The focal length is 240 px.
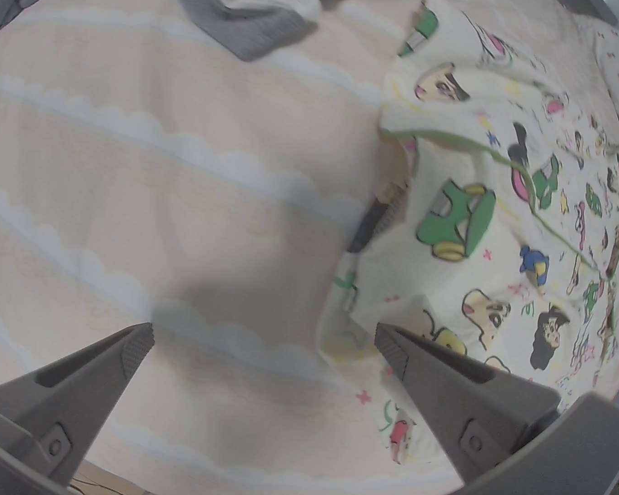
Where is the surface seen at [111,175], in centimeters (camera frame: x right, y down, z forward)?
(-10.0, -3.4, 8.9)

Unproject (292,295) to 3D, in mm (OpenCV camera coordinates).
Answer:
(-7, 23, 112)

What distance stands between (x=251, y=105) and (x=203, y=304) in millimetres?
105

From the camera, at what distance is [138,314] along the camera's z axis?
3.64 inches

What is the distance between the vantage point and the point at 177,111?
3.86 inches

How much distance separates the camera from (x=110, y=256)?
8.9 cm

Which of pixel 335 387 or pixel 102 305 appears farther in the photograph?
pixel 335 387

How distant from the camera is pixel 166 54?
0.310ft

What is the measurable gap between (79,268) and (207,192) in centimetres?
7.9

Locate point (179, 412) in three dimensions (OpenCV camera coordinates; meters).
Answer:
(-0.061, 0.087, 0.096)

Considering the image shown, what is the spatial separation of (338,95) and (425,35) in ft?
0.232

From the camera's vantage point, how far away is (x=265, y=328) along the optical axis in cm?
10.8

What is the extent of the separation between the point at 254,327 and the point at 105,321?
0.075 m

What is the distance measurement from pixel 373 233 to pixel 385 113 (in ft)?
0.230

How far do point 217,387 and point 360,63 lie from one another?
7.92 inches

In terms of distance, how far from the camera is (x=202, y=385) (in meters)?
0.099

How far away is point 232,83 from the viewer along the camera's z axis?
0.106 metres

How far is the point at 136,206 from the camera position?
0.093 metres

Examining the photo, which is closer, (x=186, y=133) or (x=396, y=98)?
(x=186, y=133)

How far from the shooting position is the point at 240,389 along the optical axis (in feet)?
0.341
